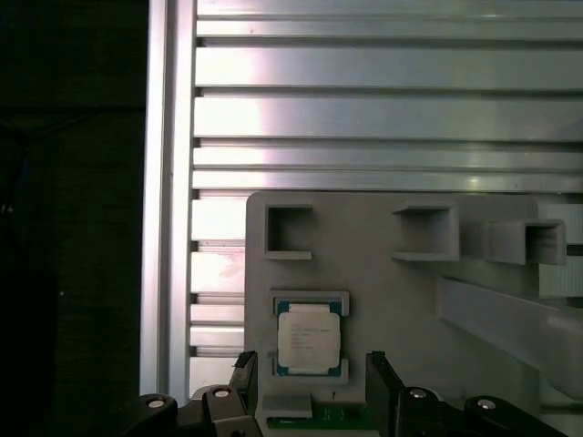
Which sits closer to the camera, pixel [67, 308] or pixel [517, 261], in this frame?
pixel [517, 261]
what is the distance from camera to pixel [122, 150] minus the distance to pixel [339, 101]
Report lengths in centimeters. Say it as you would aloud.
eighty-five centimetres
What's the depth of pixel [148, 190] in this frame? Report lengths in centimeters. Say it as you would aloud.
twenty-eight centimetres
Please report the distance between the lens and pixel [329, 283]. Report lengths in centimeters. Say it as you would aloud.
twenty-seven centimetres
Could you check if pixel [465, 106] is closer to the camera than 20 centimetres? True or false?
false
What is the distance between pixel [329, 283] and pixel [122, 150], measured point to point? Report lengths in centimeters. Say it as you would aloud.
one hundred six centimetres
